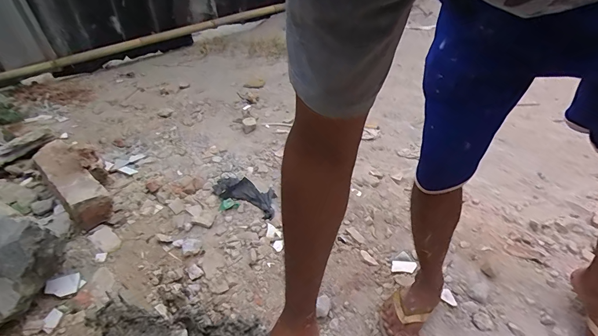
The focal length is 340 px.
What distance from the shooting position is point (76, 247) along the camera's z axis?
0.95m

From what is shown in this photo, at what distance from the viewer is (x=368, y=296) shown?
917 mm

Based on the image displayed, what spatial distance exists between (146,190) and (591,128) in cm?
125.8

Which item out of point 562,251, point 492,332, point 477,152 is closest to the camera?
point 477,152

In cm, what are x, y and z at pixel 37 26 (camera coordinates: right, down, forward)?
(-108.6, -58.9, 139.3)

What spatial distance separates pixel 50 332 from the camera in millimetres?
775

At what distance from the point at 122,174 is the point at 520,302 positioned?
4.520 feet

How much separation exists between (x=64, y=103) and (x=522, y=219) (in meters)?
2.10

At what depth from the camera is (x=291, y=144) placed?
1.308 feet

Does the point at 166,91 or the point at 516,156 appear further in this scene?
the point at 166,91

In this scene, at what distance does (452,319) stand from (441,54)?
2.239 feet

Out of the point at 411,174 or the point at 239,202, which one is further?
the point at 411,174

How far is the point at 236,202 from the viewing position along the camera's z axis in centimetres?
116.4

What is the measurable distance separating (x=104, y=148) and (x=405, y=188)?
1.32 metres

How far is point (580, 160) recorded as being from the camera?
139.2cm

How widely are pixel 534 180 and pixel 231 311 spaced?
1.26 meters

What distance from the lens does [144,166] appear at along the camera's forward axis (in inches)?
52.20

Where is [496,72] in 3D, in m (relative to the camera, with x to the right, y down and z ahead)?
(0.334, -0.161, 0.567)

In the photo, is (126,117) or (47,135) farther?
(126,117)

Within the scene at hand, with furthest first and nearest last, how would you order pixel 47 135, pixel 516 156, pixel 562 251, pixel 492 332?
1. pixel 516 156
2. pixel 47 135
3. pixel 562 251
4. pixel 492 332

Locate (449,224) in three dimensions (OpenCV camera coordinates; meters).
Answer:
(0.331, 0.124, 0.735)

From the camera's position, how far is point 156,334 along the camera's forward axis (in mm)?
794

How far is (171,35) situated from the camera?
2267 millimetres
